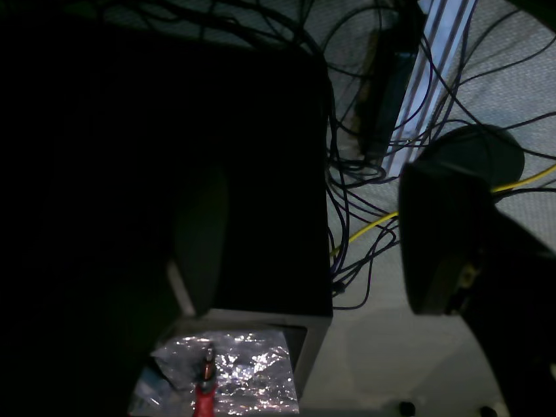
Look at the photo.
- Could you work out the distance between the crinkled foil-like sheet located at (236, 374) and the spot at (207, 371)? Report lengths in m. A rough figure will do.
- Roughly 0.02 metres.
- farther from camera: the spot at (195, 35) or the spot at (207, 371)?
- Probably the spot at (195, 35).
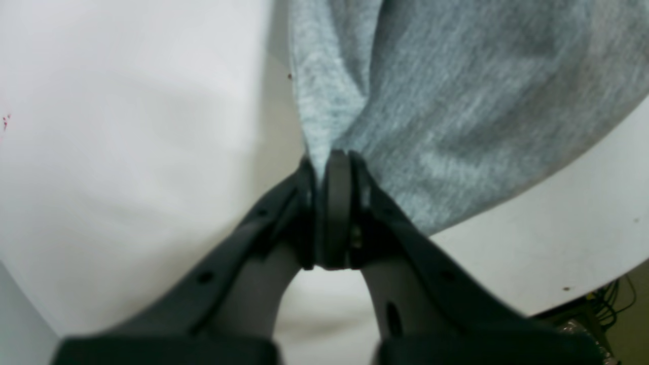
- Could you work out the distance between the spot at (382, 285) and the spot at (397, 236)? Report lengths in m. A rough figure will do.
- Roughly 0.02 metres.
- farther from camera: the spot at (426, 253) or the spot at (309, 205)?
- Probably the spot at (309, 205).
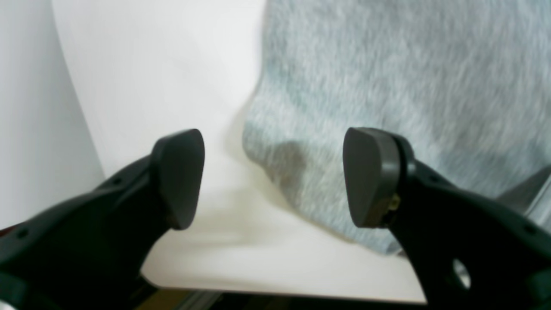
- Could you work out the distance between the spot at (149, 33) and the T-shirt located at (409, 86)? Report lengths in m. A rough figure will do.
- Roughly 0.27 metres.
- farther from camera: the T-shirt located at (409, 86) or the spot at (224, 245)?
- Probably the spot at (224, 245).
